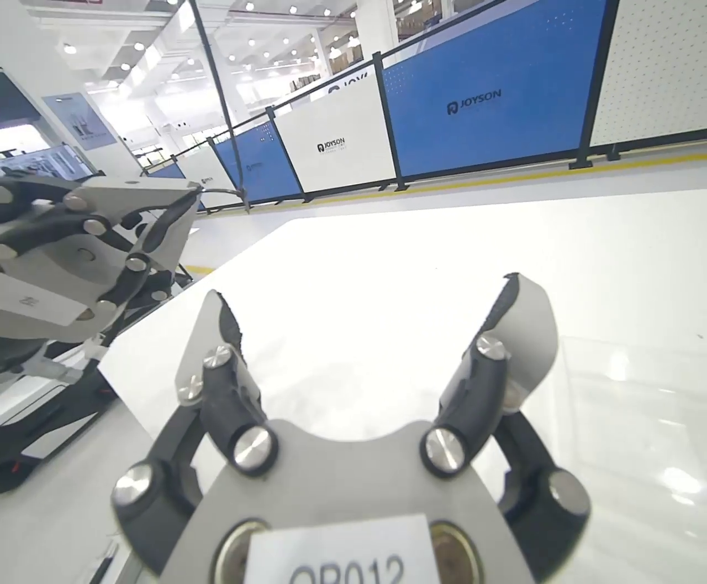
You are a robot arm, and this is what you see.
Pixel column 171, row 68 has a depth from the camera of 4.0 m.
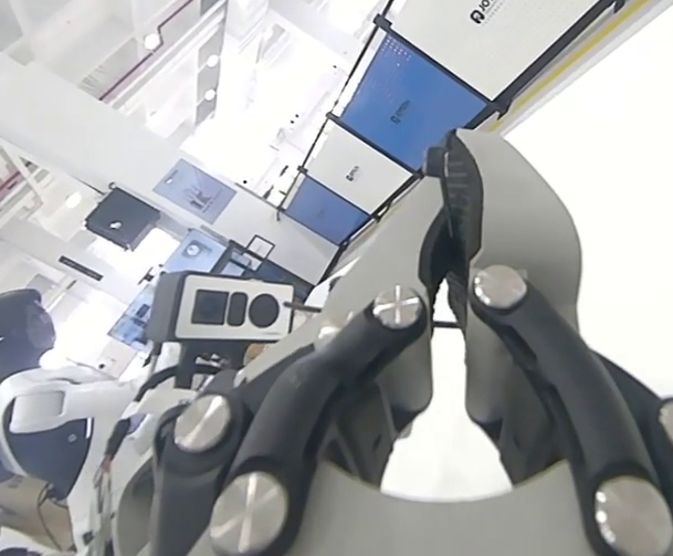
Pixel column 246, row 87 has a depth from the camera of 5.8 m.
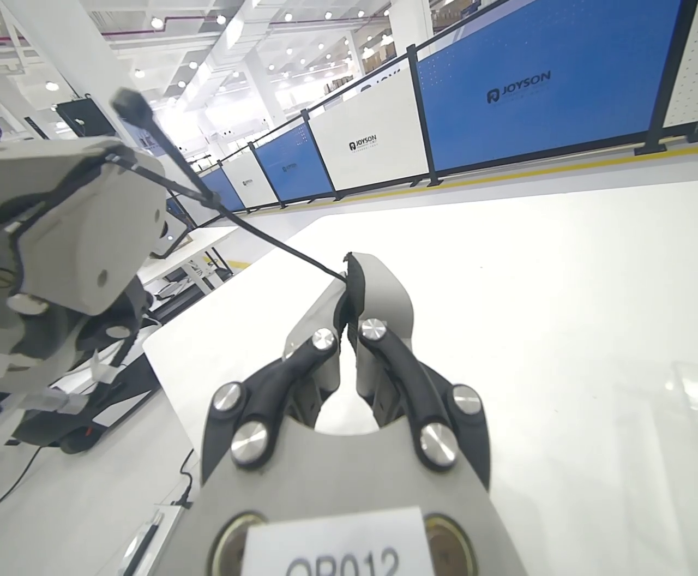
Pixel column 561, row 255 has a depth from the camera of 0.3 m.
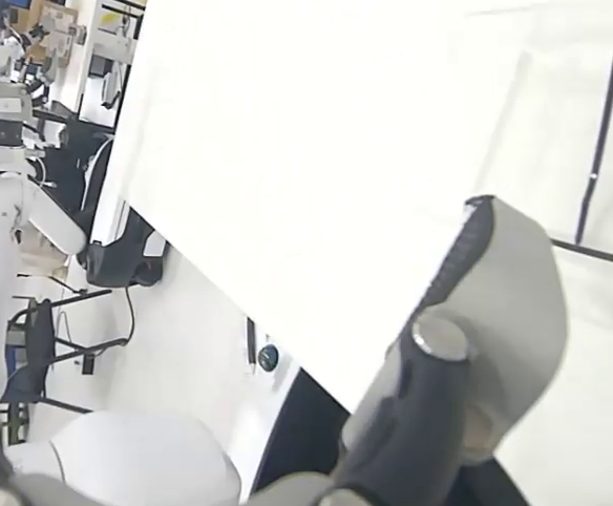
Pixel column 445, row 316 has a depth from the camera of 0.1 m.
